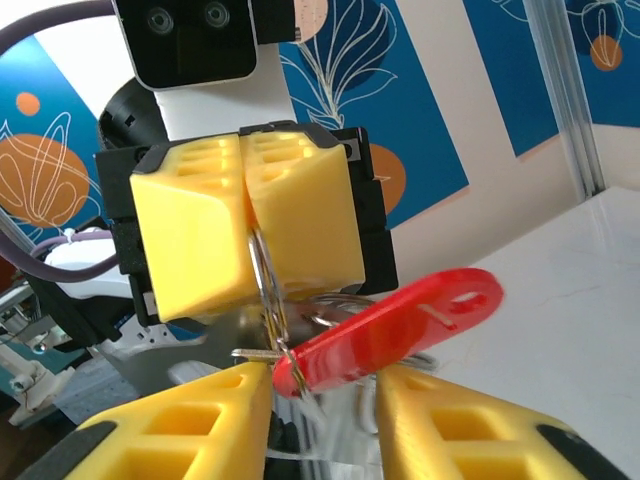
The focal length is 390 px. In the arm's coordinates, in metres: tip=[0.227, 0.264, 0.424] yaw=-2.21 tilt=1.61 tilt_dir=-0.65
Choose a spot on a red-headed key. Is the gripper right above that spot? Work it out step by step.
Red-headed key: pixel (447, 302)
Spot straight below the gripper: (323, 380)
Offset right in the image ≈ 0.034 m
Offset up in the image ≈ -0.012 m, ignoring height (the point only appears above the landing spot because of the viewpoint)
Image right, in the arm's axes = (cos(yaw), sin(yaw)) = (cos(-2.21), sin(-2.21)) = (-0.597, -0.803)
Image up, in the arm's axes = (-sin(yaw), cos(yaw)) = (0.803, -0.597)
Move = offset right × image right + offset up × image up = 0.034 × (-0.597, -0.803) + (-0.012) × (0.803, -0.597) = (-0.030, -0.020) m
Goal = tip + move = (0.227, 0.264) + (-0.030, -0.020) = (0.197, 0.244) m
Length of the move = √((-0.030)² + (-0.020)²) = 0.036 m
Lined up (within 0.02 m)? 0.036 ≥ 0.02, so no
